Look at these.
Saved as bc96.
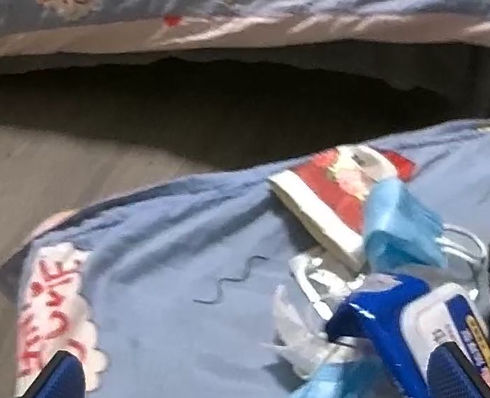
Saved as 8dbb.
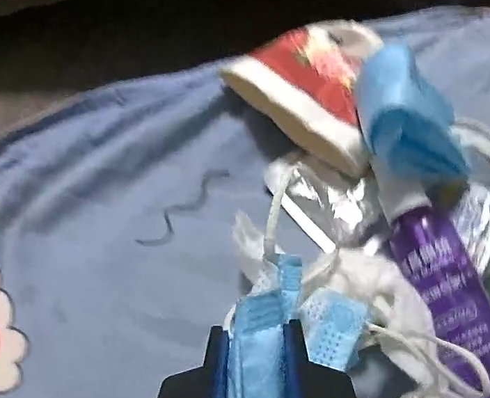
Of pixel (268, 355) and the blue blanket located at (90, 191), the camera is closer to pixel (268, 355).
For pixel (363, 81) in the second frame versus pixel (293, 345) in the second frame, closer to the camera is pixel (293, 345) in the second frame.
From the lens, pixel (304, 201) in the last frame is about 0.220 m away.
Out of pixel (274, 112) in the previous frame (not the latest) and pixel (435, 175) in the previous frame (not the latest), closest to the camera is pixel (435, 175) in the previous frame (not the latest).
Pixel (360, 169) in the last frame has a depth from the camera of 0.210 m.
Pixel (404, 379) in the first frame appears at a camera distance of 0.171 m.
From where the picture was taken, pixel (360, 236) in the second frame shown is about 0.207 m away.
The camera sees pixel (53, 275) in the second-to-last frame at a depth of 0.321 m.
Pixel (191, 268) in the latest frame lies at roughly 0.205 m from the camera.
